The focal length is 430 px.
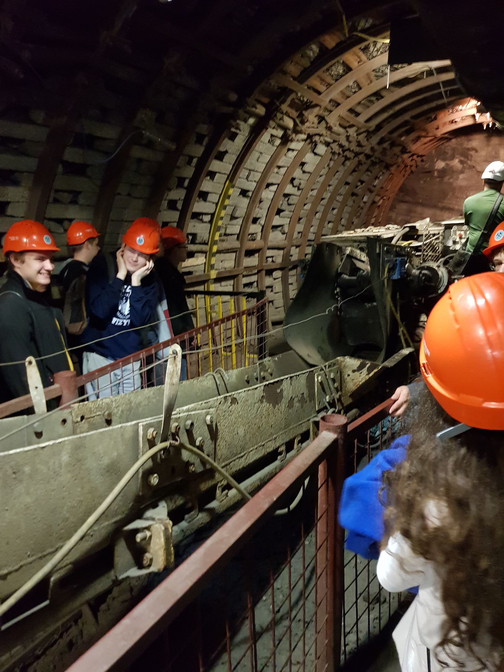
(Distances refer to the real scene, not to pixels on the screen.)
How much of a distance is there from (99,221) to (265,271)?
423 centimetres

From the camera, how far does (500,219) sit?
6.35 m

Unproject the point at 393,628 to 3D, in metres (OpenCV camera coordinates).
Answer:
(0.88, 1.82, 2.71)

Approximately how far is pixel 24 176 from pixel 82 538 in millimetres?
3514

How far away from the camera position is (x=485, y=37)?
2.33 meters

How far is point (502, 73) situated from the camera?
2711mm

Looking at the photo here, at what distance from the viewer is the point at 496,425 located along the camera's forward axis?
120 centimetres

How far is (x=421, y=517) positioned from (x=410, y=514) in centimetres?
3

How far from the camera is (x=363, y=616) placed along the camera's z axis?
294 centimetres

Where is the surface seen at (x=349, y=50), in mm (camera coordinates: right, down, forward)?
(1310, -3812, 5812)

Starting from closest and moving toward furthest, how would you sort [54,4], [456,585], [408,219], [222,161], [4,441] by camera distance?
[456,585] → [4,441] → [54,4] → [222,161] → [408,219]

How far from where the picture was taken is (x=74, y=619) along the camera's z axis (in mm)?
2404

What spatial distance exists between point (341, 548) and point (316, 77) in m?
6.57

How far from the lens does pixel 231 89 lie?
549 centimetres

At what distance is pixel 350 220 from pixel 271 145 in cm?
491

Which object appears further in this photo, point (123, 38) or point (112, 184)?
point (112, 184)

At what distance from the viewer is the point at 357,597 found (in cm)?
245

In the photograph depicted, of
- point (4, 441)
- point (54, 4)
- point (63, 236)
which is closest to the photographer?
point (4, 441)

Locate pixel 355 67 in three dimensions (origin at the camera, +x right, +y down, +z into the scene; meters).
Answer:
(1.61, -4.17, 6.75)

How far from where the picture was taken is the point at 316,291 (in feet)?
19.2

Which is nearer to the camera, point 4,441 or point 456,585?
point 456,585

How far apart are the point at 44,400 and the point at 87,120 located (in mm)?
3106

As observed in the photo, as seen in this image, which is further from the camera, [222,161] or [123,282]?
[222,161]
